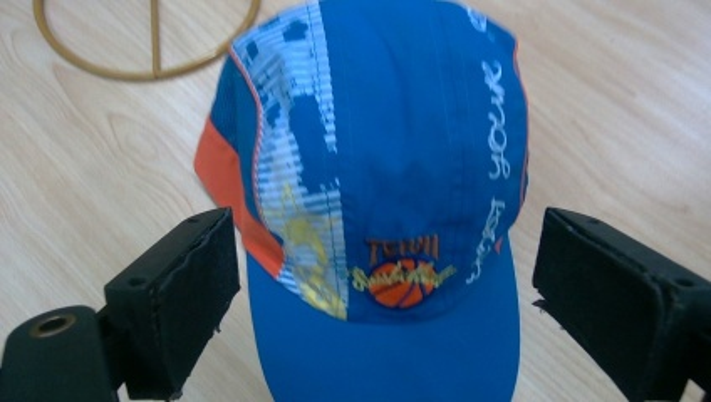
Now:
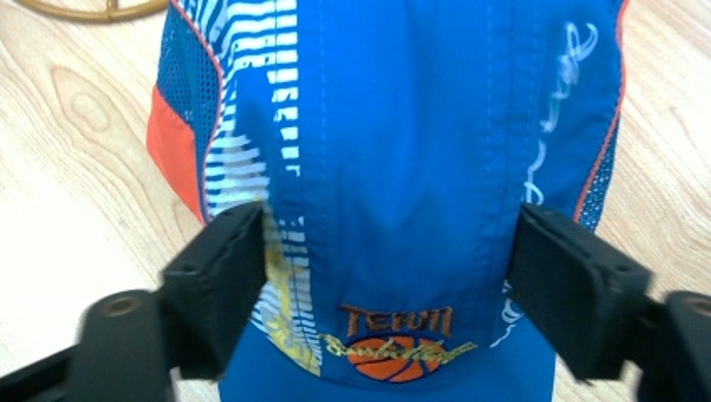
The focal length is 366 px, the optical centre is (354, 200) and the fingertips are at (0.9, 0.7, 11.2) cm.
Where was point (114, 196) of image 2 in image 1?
[163, 208]
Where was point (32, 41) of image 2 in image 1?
[93, 96]
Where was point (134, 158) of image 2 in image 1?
[178, 178]
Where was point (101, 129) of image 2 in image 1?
[150, 158]
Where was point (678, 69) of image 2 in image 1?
[573, 95]
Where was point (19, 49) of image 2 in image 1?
[82, 103]
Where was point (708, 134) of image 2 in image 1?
[600, 138]
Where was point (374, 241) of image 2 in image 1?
[387, 188]
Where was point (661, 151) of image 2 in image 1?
[571, 151]
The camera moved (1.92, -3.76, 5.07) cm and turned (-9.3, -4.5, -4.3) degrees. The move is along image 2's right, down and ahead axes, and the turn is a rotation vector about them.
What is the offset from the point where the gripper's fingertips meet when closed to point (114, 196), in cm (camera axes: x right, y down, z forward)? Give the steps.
Match in image 1: (163, 208)
Lens distortion: small
With the camera's turn undone = (163, 208) rotated by (9.3, 4.5, 4.3) degrees = (198, 136)
Parallax in x = 198 - 114 = 84 px
Pixels from centre = 198 - 354 = -156 px
Depth = (focal length * move right - pixels from centre * move ahead) / parallax = (366 * 1.92 - (-156) * 5.07) / 84 = (702.72 - (-790.92)) / 84 = 1493.64 / 84 = 17.8 cm
Right of the camera = (x - centre x) * depth / focal length = (114 - 354) * 17.8 / 366 = -11.7 cm
Down from the camera = (y - centre y) * depth / focal length = (196 - 200) * 17.8 / 366 = -0.2 cm
Offset = (right, down, depth) - fingertips = (-11.7, -0.2, 17.8) - (0.9, 0.7, 11.2) = (-12.6, -0.9, 6.6) cm
Would the fingertips close on that exact spot? no
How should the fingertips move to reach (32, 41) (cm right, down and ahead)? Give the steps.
Match in image 1: (93, 96)
Lens distortion: small
With the camera's turn undone = (93, 96) rotated by (9.3, 4.5, 4.3) degrees = (130, 16)
Parallax in x = 130 - 32 = 98 px
Pixels from centre = 130 - 354 = -224 px
Depth = (focal length * move right - pixels from centre * move ahead) / parallax = (366 * 1.92 - (-224) * 5.07) / 98 = (702.72 - (-1135.68)) / 98 = 1838.4 / 98 = 18.8 cm
Right of the camera ≈ -16.7 cm
Down from the camera ≈ -8.3 cm
Offset = (right, down, depth) - fingertips = (-16.7, -8.3, 18.8) - (0.9, 0.7, 11.2) = (-17.6, -9.0, 7.6) cm
Would the fingertips close on that exact spot? no
